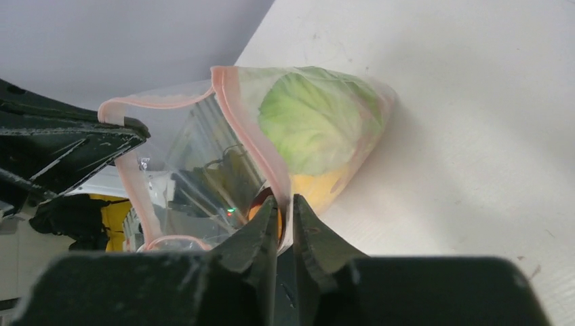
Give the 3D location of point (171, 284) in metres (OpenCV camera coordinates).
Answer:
(-0.012, 0.013, 0.030)

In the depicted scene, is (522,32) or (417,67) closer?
(522,32)

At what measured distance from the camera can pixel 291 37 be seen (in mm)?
559

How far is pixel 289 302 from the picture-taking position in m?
0.479

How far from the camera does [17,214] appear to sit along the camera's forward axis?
206 mm

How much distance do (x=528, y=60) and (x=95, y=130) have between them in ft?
1.370

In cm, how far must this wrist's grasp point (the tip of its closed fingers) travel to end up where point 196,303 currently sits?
11.6

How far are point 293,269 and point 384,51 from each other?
37.1cm

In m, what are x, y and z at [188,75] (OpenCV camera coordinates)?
(-0.230, -0.214, 0.709)

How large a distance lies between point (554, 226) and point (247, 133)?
322 millimetres

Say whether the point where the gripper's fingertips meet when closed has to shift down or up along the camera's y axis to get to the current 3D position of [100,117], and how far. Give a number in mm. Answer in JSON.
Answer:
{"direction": "up", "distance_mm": 49}

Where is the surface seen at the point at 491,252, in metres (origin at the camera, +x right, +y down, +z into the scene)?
(0.227, 0.097, 0.309)

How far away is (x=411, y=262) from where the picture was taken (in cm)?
3.2

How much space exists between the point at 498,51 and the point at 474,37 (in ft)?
0.111

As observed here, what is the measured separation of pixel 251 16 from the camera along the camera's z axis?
66.1cm

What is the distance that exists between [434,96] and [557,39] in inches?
4.82

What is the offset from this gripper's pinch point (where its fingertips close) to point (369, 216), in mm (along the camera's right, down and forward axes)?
(123, 57, 259)

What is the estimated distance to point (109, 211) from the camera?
7.962 ft

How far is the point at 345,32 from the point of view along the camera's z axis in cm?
47.3

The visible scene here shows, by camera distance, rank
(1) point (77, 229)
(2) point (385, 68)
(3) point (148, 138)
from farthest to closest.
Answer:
1. (1) point (77, 229)
2. (2) point (385, 68)
3. (3) point (148, 138)

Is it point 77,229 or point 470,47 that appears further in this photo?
point 77,229

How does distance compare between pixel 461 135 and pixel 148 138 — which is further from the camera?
pixel 461 135

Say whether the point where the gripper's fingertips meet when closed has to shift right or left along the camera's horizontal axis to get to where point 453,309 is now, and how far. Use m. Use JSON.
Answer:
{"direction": "right", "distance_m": 0.018}

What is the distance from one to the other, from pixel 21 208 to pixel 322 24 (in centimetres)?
48.3

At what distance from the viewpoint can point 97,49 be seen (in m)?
0.584

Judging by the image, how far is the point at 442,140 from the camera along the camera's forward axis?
13.99 inches

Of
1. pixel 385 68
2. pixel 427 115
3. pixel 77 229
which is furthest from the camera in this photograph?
pixel 77 229
